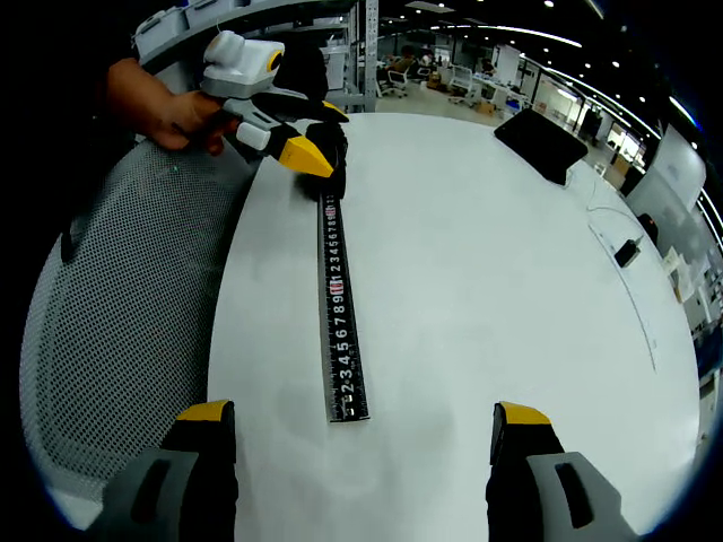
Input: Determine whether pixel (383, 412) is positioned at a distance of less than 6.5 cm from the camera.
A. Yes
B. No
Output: B
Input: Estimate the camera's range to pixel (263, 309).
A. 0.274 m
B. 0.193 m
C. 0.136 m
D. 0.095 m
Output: B
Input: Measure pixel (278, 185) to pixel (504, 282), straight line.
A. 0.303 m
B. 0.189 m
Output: A
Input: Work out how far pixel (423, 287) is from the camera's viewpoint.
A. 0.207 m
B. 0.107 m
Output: A
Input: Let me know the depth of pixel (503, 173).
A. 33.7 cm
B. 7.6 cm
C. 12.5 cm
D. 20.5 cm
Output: A
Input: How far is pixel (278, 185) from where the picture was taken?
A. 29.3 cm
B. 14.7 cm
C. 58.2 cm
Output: A
